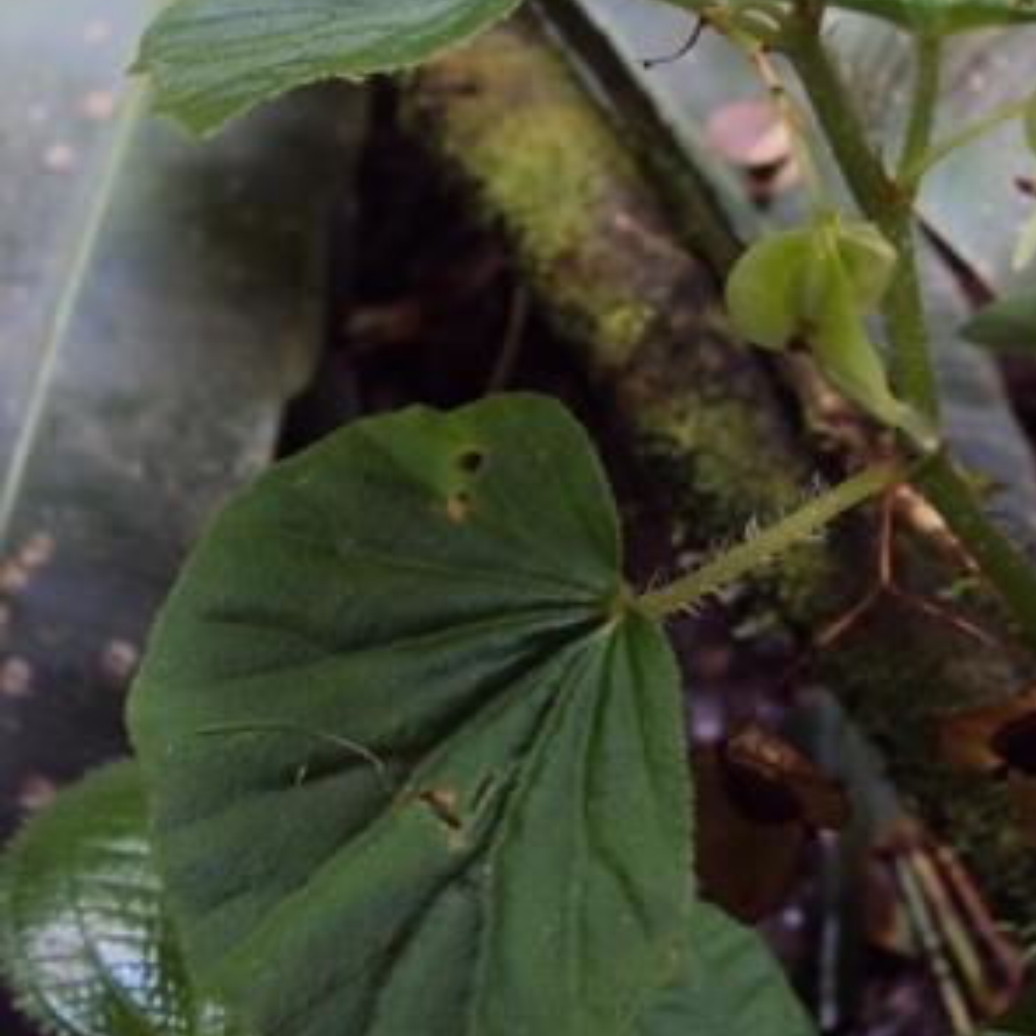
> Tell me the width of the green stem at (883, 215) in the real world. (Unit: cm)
0.7 cm
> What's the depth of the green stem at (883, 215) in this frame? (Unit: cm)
40.8 cm
